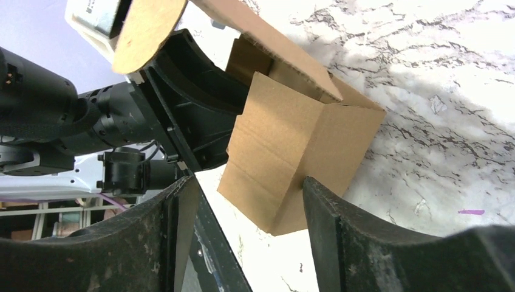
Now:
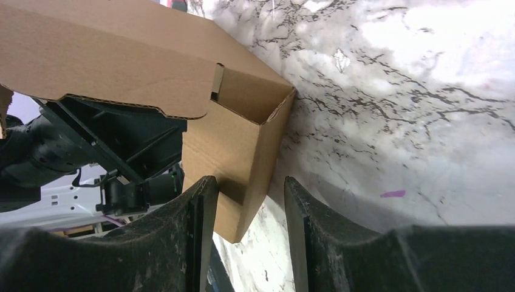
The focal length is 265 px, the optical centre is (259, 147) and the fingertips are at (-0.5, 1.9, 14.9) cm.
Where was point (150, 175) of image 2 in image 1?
[208, 166]
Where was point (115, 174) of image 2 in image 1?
[175, 159]
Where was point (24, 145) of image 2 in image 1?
[98, 117]
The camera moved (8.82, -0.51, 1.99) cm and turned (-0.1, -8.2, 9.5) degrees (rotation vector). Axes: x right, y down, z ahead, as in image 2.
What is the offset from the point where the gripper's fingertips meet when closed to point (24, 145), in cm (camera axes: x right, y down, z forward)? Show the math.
In image 1: (98, 117)
Lens distortion: small
Corrected for the turn = (98, 117) rotated by (0.1, 8.2, -9.5) degrees = (143, 141)
Parallax in x = 143 - 24 = 119 px
Pixels from centre = 143 - 259 = -116 px
Depth = (focal length * move right - pixels from centre * move ahead) / parallax = (265 * 8.82 - (-116) * 1.99) / 119 = (2337.3 - (-230.84)) / 119 = 2568.14 / 119 = 21.6 cm
Right of the camera: about -19.5 cm
Down from the camera: about -0.2 cm
Offset = (right, down, depth) - fingertips = (-19.5, -0.2, 21.6) - (-0.5, 1.9, 14.9) = (-19.0, -2.1, 6.7) cm
Between the fingers? no
